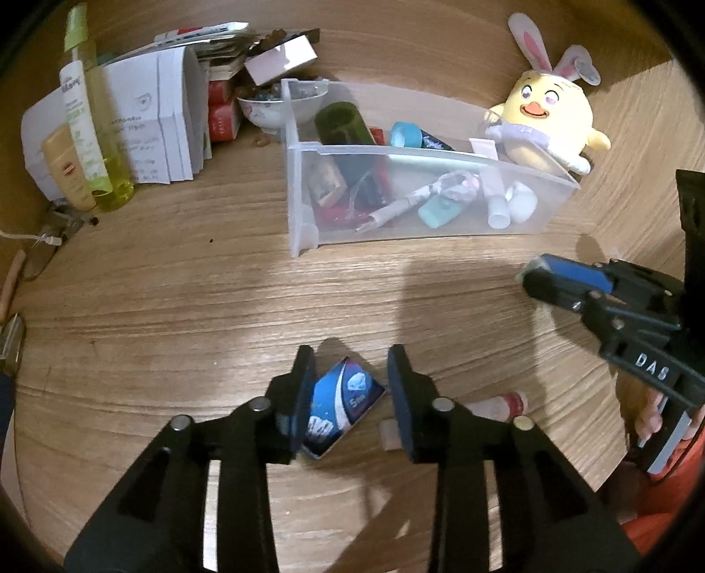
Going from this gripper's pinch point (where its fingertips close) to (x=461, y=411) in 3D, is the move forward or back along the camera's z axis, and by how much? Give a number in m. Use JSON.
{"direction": "back", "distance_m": 0.059}

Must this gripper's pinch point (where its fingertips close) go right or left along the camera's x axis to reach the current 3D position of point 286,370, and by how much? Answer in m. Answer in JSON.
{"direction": "left", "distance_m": 0.033}

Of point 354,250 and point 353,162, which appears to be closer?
point 353,162

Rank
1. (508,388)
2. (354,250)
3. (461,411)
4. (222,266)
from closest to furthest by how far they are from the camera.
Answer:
(461,411) → (508,388) → (222,266) → (354,250)

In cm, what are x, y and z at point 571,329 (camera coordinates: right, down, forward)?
(18.3, 3.7, 16.9)

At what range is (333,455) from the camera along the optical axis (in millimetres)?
109

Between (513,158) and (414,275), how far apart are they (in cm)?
21.6

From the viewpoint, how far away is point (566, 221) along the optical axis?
0.273 m

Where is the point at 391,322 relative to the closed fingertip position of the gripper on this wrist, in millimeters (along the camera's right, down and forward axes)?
(23, -13, 25)

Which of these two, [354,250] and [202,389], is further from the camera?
[354,250]

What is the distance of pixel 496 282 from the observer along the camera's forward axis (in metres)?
0.186

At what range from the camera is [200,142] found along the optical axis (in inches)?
8.13

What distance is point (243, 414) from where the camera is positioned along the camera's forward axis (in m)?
0.070

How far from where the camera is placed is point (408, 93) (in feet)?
0.753

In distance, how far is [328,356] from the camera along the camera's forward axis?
0.138 metres

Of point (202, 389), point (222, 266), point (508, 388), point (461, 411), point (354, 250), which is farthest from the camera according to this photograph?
point (354, 250)

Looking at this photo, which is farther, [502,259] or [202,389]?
[502,259]

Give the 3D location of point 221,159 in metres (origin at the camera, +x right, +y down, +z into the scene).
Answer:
(-0.136, -0.132, 0.237)

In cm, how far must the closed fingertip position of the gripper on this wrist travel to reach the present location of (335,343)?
1.6

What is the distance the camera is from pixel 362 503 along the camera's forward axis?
96 mm

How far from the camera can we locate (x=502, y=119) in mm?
248

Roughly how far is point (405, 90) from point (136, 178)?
0.291 meters

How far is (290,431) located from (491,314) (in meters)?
0.152

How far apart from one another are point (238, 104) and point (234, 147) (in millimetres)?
52

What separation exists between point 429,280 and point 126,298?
8.26 inches

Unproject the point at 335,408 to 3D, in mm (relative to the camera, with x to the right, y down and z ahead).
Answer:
(-8, 56, 115)

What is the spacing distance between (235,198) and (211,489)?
0.675 ft
